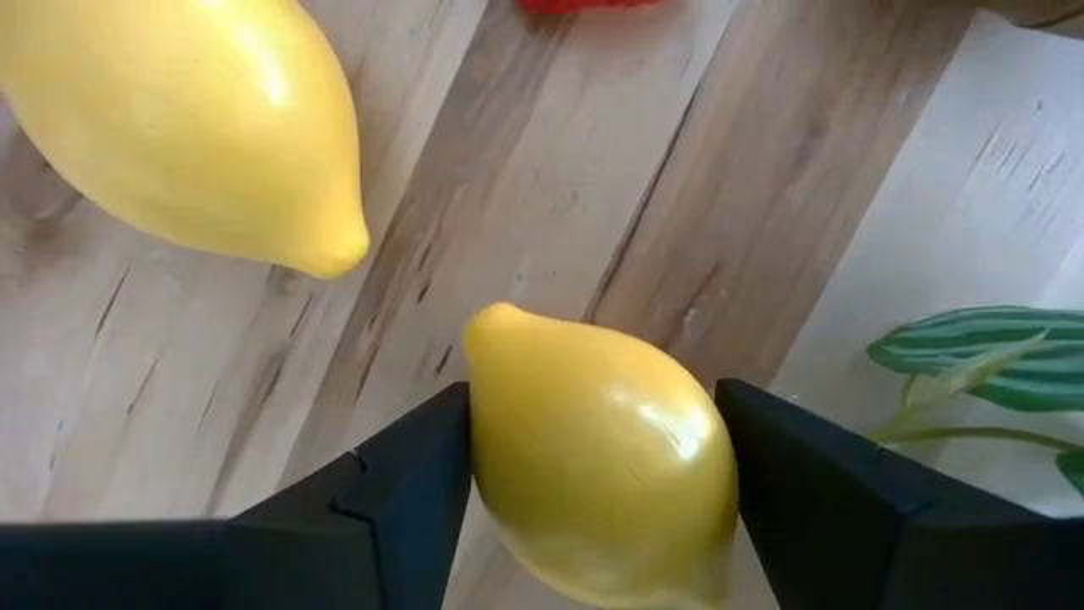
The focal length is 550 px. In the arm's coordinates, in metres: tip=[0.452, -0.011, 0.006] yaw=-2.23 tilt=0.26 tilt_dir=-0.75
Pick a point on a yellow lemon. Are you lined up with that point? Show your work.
Yellow lemon: at (602, 458)
Where the gripper would land: (605, 397)
Gap right in the image ≈ -0.004 m
Gap up in the image ≈ -0.001 m
Image right, in the arm's axes = (cos(yaw), sin(yaw)) = (cos(-2.23), sin(-2.23)) = (-0.612, -0.790)
Image up, in the arm's axes = (-sin(yaw), cos(yaw)) = (0.790, -0.612)
Move = gap right · image right + gap up · image up = -0.004 · (-0.612, -0.790) + (-0.001) · (0.790, -0.612) = (0.002, 0.004) m
Target = tip + move = (0.452, -0.011) + (0.002, 0.004) = (0.454, -0.007) m
Length of the move = √(0.002² + 0.004²) = 0.004 m
Lined up (within 0.02 m)? 0.004 < 0.02, so yes
